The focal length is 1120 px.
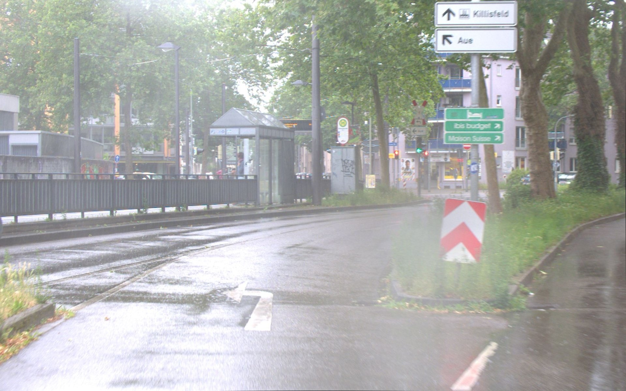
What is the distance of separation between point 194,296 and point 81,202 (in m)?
11.5

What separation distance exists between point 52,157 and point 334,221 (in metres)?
29.0

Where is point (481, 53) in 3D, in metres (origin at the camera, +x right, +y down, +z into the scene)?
(2.86, -2.30, 18.73)

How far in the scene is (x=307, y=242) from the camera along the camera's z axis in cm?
1366

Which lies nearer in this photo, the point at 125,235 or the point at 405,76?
the point at 405,76

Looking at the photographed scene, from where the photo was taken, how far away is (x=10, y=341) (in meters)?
9.26

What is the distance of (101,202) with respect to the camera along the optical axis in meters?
25.4

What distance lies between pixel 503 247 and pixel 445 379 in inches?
68.6

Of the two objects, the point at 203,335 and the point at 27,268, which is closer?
the point at 203,335

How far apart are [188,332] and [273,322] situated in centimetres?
121

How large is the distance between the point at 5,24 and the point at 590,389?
224 ft

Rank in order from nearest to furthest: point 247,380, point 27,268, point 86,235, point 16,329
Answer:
1. point 247,380
2. point 16,329
3. point 27,268
4. point 86,235

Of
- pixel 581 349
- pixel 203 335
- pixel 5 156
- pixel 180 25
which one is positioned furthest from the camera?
pixel 180 25

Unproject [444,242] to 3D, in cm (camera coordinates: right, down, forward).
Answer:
(162, 61, 1351)

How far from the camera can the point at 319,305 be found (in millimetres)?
13682

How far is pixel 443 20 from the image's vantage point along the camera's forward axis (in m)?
18.7

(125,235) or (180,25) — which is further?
(180,25)

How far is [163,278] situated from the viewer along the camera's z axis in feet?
51.5

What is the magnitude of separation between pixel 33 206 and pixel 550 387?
12764mm

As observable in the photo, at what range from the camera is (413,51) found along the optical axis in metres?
18.9

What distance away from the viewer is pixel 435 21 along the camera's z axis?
18.8 meters

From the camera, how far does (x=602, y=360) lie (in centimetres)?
1315

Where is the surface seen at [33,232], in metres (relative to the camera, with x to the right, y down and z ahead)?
(-5.49, 0.80, 22.07)
